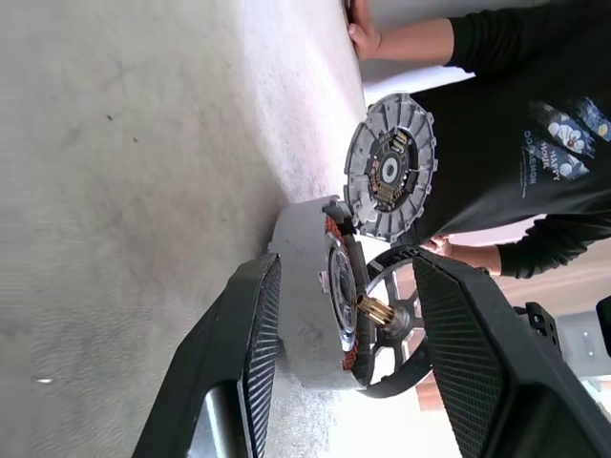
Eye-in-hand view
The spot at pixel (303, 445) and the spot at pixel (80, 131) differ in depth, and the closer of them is the spot at pixel (80, 131).
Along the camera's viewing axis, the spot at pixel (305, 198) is 22.1 cm out.
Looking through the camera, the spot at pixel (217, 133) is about 13.7 cm away.
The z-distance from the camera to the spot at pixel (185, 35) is 12.9 cm.
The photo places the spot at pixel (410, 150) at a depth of 22.4 cm.
